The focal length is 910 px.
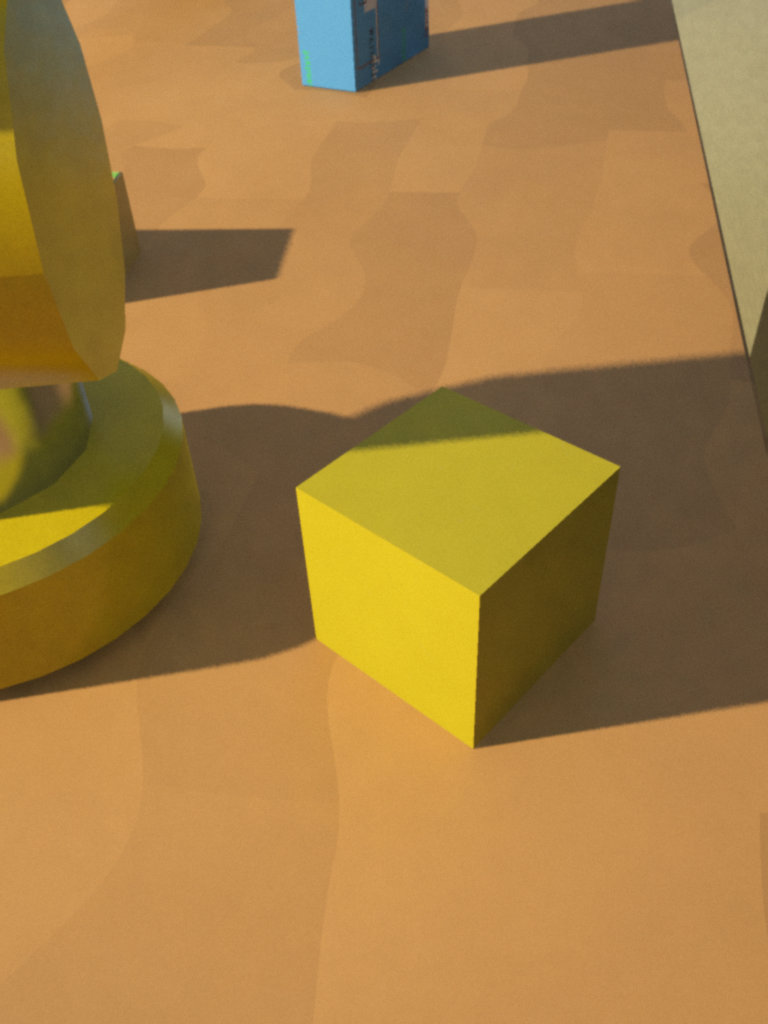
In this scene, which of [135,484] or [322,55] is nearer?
[135,484]

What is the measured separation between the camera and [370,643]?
19.9cm

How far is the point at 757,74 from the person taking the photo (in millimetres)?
2875

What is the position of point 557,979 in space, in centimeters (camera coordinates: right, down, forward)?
(3.0, 8.0, 15.7)

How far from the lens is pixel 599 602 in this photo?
0.726ft

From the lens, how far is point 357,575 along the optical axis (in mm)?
187

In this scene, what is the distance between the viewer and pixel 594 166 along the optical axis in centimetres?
42.5

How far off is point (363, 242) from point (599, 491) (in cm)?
22.5

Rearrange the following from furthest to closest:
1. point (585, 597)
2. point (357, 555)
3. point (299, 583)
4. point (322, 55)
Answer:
point (322, 55) → point (299, 583) → point (585, 597) → point (357, 555)

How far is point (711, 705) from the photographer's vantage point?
0.649ft

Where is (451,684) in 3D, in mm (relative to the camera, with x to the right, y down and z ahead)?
(14, 35, 184)

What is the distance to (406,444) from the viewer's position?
0.638 ft

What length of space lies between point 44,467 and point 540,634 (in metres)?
0.12

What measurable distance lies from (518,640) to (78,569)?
9.5cm

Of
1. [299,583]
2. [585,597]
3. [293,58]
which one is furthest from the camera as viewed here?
[293,58]

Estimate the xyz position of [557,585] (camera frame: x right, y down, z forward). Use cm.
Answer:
(3.6, 1.5, 18.8)

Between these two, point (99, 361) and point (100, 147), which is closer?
point (99, 361)

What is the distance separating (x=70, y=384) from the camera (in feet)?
0.69

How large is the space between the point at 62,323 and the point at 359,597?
0.08m

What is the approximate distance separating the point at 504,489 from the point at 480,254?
20.6 cm

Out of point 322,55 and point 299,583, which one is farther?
point 322,55

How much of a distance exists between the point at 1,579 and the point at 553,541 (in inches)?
4.44

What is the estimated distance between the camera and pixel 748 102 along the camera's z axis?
2.69m
